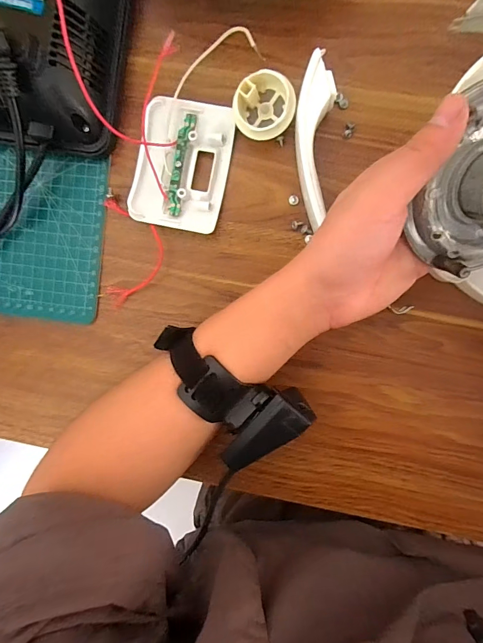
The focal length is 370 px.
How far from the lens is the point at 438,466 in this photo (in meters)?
0.299

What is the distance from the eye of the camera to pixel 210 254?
0.306 meters

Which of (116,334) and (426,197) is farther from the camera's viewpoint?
(116,334)

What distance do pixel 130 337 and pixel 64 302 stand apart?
6.3 centimetres

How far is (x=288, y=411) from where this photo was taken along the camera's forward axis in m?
0.241

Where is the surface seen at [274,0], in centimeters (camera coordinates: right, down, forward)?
(2.7, -25.8, 29.5)

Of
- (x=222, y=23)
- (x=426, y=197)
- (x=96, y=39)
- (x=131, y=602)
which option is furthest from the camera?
(x=222, y=23)

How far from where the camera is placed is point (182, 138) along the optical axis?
29.1 centimetres

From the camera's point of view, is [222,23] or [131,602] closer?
[131,602]

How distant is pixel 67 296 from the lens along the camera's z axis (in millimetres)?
314

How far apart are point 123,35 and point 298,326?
279mm

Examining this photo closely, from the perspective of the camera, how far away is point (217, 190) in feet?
0.979

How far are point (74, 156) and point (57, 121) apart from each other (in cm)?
2.9

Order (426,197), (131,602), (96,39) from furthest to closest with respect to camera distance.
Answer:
(96,39) → (426,197) → (131,602)

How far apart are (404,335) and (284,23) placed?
26.8 centimetres

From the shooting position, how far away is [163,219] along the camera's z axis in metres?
0.294

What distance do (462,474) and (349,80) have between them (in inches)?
12.95

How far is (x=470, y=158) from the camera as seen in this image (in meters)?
0.213

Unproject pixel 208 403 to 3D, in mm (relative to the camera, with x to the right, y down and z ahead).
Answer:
(-22, 53, 239)

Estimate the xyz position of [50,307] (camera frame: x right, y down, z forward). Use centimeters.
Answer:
(-16.3, -1.2, 31.5)

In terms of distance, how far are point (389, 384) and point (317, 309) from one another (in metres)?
0.119

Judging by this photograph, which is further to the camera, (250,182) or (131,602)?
(250,182)

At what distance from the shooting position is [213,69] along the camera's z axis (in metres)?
0.296
